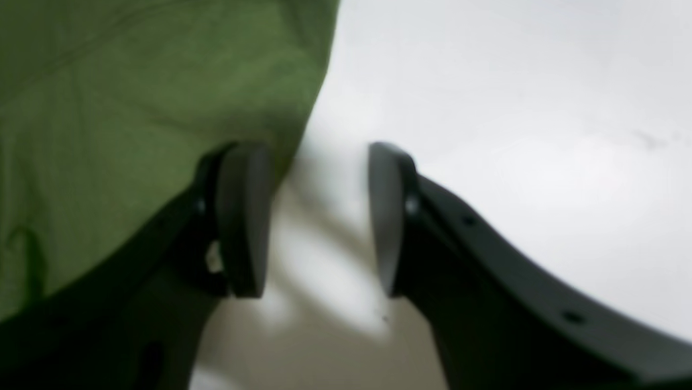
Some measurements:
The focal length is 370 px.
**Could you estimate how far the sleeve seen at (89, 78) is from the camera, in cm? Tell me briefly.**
The estimated depth of the sleeve seen at (89, 78) from the camera is 15.3 cm.

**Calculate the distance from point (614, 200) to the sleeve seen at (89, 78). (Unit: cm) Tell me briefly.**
The distance from point (614, 200) to the sleeve seen at (89, 78) is 20.2 cm.

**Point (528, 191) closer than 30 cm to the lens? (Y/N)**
Y

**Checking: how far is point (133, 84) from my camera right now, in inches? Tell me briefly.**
Point (133, 84) lies at roughly 5.8 in from the camera.

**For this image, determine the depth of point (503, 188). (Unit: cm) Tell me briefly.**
The distance between the lens and point (503, 188) is 11.7 cm.

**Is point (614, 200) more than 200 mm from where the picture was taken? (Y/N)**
N

